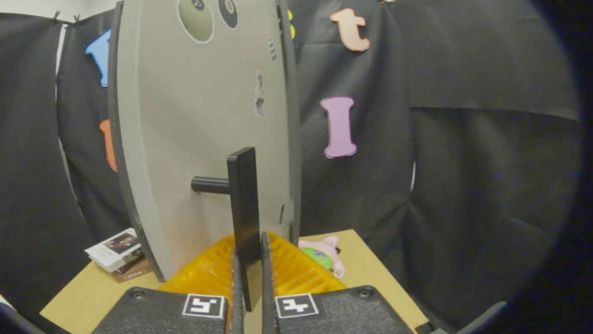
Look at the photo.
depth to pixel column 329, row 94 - 88.2 cm
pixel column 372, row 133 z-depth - 92.9 cm
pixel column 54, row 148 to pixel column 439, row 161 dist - 168.5 cm
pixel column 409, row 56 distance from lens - 82.2 cm
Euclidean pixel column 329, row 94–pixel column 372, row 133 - 25.8 cm
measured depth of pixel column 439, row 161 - 84.1 cm
